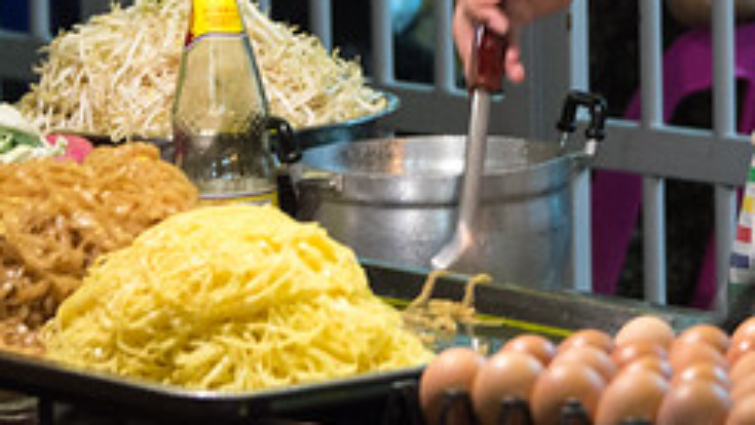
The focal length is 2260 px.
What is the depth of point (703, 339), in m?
1.697
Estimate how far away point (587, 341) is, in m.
1.694
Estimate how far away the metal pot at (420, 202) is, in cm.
232.2
